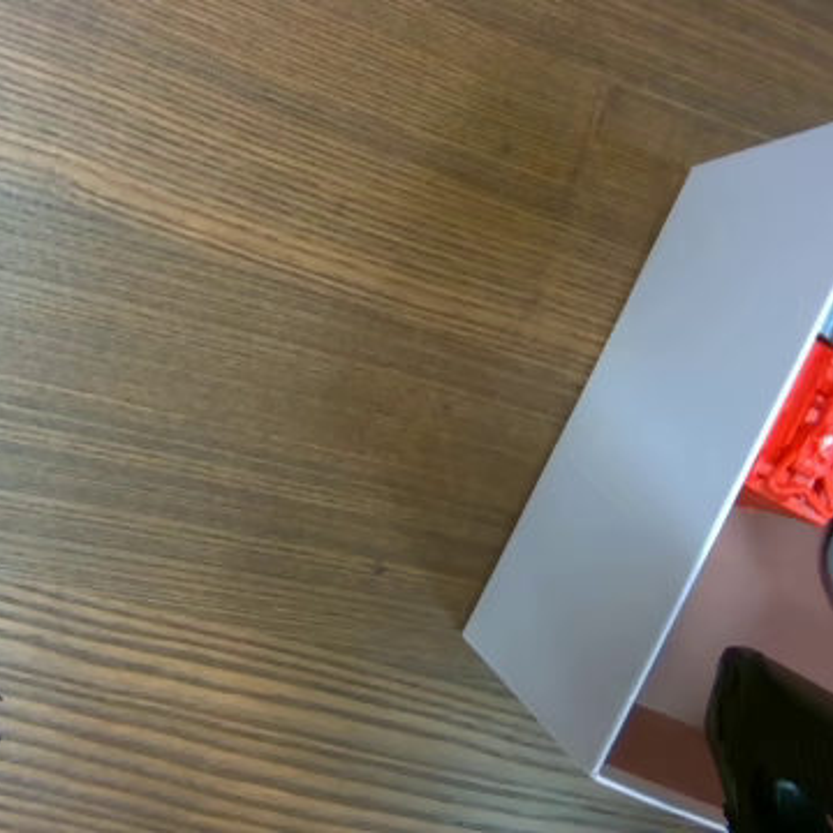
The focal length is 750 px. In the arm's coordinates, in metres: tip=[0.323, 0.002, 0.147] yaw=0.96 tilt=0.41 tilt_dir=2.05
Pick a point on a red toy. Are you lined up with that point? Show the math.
Red toy: pixel (831, 413)
Where the gripper would land: (256, 473)
Gap right in the picture ≈ 0.155 m
Gap up in the picture ≈ 0.026 m
Picture right, in the arm's axes = (cos(yaw), sin(yaw)) = (cos(0.96), sin(0.96)) = (0.574, 0.819)
Picture up, in the arm's axes = (-sin(yaw), cos(yaw)) = (-0.819, 0.574)
Move = gap right × picture right + gap up × picture up = 0.155 × (0.574, 0.819) + 0.026 × (-0.819, 0.574) = (0.068, 0.142) m
Target = tip + move = (0.323, 0.002) + (0.068, 0.142) = (0.391, 0.144) m
Distance to move = √(0.068² + 0.142²) = 0.157 m
Lined up (within 0.02 m)? 0.157 ≥ 0.02, so no
